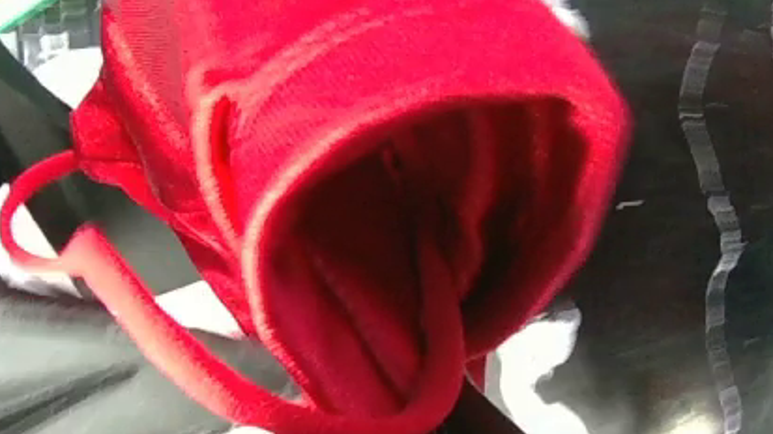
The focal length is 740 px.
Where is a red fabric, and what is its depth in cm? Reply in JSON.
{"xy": [341, 100], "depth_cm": 6.8}
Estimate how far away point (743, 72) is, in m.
0.174
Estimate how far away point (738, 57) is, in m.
0.174
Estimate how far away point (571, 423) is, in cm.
21.4
